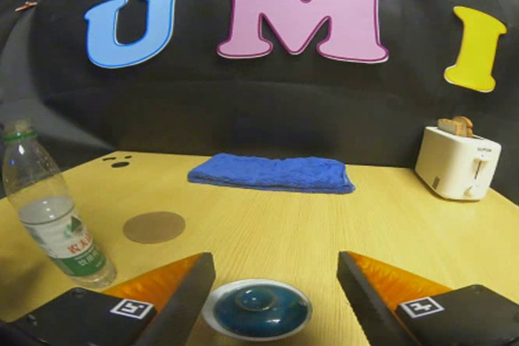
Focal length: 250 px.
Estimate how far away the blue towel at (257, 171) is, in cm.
57.6
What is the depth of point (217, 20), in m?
0.501
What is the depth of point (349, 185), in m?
0.513
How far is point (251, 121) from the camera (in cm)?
63.7
